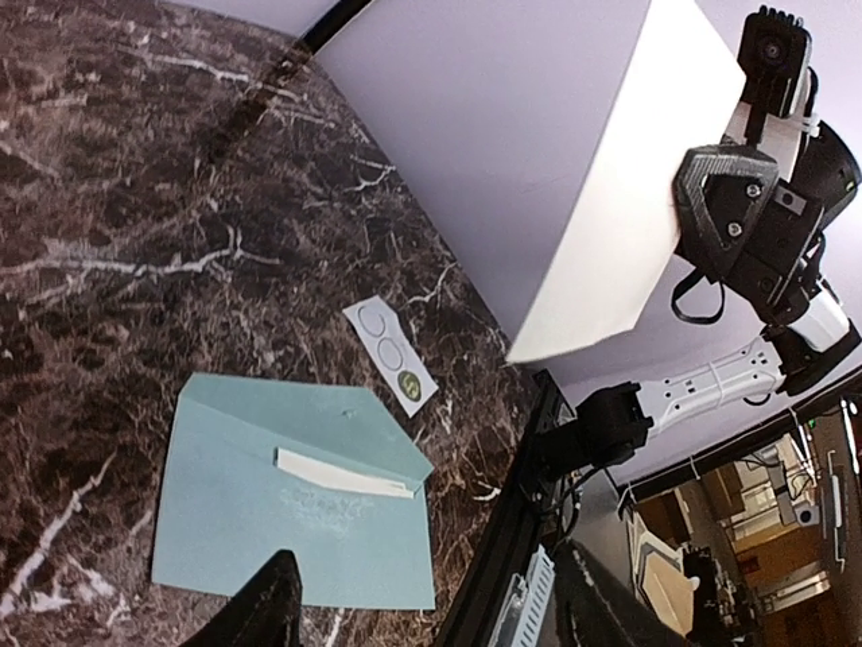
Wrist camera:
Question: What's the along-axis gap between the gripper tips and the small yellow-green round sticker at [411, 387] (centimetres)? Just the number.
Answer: 31.3

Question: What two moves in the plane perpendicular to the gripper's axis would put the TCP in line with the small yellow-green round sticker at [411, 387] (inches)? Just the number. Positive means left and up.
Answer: [0.5, -5.7]

